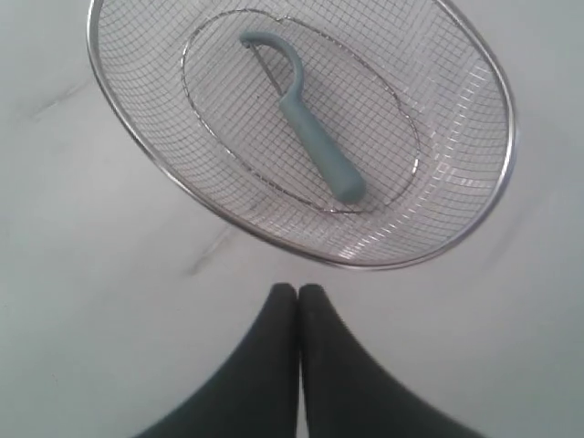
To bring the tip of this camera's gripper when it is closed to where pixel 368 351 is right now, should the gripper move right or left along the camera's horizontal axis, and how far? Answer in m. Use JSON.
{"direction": "right", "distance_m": 0.054}

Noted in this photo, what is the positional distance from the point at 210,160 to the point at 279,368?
0.283 meters

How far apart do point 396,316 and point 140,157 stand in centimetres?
23.0

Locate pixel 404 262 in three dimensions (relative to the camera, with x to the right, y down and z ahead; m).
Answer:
(0.074, 0.041, 0.294)

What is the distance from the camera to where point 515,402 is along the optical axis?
0.321 m

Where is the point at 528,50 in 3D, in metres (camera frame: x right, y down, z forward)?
(0.195, -0.122, 0.372)

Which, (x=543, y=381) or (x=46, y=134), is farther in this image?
(x=46, y=134)

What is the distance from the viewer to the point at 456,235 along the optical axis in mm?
292

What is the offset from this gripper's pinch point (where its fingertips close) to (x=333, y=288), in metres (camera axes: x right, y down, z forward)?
(0.030, 0.032, 0.215)

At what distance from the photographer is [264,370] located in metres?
0.079

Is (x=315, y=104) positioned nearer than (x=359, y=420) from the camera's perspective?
No

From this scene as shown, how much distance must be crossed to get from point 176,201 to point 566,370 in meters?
0.311

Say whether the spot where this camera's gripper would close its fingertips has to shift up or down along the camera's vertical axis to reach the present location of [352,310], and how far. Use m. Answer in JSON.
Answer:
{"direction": "down", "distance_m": 0.048}

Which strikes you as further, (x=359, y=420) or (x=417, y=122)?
(x=417, y=122)

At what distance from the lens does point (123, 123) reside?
0.298m

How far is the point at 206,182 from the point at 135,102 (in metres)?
0.076

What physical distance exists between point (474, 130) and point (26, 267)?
0.353 meters

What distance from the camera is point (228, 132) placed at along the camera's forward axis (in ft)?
1.169

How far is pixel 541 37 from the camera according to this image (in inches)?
14.73

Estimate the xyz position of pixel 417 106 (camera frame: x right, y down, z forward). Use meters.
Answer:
(0.101, -0.075, 0.362)

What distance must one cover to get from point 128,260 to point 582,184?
35.2 cm

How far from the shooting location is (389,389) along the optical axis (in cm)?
7.2

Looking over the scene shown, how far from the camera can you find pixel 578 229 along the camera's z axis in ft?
1.131

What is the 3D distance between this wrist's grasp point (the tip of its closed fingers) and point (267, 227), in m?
0.207

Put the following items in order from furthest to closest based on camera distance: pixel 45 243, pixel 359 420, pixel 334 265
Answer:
pixel 45 243 → pixel 334 265 → pixel 359 420

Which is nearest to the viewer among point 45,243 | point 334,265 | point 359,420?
point 359,420

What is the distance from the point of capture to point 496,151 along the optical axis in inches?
12.24
